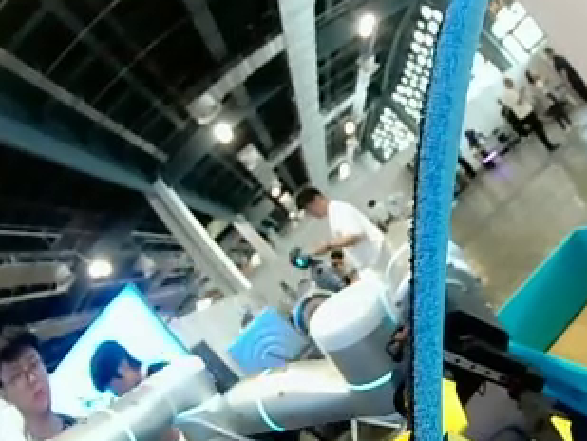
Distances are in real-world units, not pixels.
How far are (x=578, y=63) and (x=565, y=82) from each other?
1.820 ft

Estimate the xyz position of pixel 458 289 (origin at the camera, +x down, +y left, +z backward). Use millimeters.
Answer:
(62, -147, -333)

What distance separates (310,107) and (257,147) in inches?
49.52

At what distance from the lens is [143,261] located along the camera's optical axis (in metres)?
7.17

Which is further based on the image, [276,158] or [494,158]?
[276,158]

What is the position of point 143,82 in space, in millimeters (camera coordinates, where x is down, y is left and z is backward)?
(-1941, 2243, -5189)

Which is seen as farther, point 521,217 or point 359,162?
point 359,162

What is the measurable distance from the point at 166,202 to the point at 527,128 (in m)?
6.19

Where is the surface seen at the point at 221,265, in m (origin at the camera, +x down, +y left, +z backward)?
(0.693, 1.224, -6.613)

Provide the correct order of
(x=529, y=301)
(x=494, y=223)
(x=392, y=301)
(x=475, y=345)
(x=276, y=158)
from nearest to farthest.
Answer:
(x=475, y=345) → (x=392, y=301) → (x=529, y=301) → (x=494, y=223) → (x=276, y=158)

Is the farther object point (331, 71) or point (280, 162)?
point (280, 162)

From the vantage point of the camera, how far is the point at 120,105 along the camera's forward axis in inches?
204.31

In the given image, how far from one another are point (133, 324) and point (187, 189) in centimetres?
561.9

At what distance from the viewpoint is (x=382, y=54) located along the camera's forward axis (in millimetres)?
7195

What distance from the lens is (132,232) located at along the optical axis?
689.0cm

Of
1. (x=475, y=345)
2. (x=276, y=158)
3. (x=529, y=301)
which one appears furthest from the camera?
(x=276, y=158)

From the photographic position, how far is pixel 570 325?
0.61 metres

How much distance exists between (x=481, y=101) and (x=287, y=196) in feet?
13.01

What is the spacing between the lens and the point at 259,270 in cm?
737.7

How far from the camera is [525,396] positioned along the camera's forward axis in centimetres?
24.8

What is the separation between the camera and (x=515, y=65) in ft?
18.93

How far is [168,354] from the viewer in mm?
1906

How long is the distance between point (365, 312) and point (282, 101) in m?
7.10
